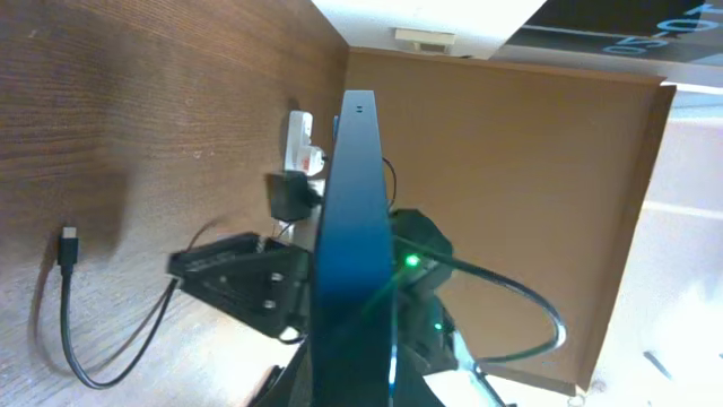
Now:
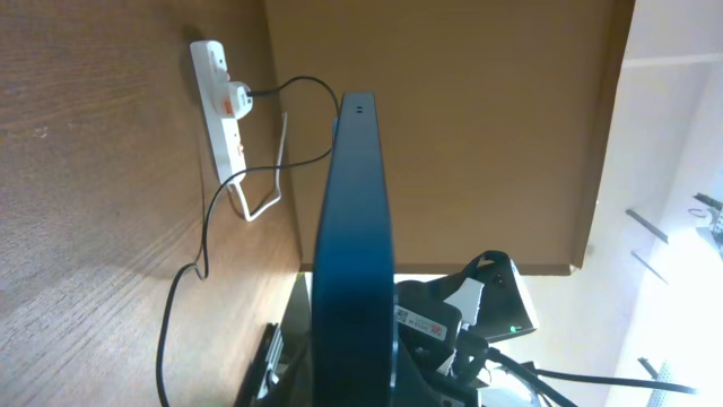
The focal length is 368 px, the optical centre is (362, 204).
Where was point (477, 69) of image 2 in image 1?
[512, 179]
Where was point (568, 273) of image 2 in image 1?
[573, 394]
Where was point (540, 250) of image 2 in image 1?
[546, 361]
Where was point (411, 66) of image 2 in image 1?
[455, 164]
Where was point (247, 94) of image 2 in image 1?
[322, 158]
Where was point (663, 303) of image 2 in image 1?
out of view
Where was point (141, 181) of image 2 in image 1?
[234, 205]
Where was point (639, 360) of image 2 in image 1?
out of view
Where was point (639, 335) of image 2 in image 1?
out of view
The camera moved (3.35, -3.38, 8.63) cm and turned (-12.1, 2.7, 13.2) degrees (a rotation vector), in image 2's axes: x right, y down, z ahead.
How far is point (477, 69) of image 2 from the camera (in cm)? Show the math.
Match in image 1: (512, 179)
Lens distortion: small
With the camera's turn undone = (512, 179) rotated by (12.1, -2.7, -13.2) degrees = (480, 67)
Disparity in x = 480 − 477 = 3 px, too small to triangulate
Estimated depth ≈ 83.8 cm
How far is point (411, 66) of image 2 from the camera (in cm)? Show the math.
Match in image 1: (455, 164)
Lens distortion: small
With the camera's turn undone = (455, 164) rotated by (12.1, -2.7, -13.2) degrees = (420, 64)
Disparity in x = 420 − 411 = 9 px, too small to triangulate
Estimated depth ≈ 84.2 cm
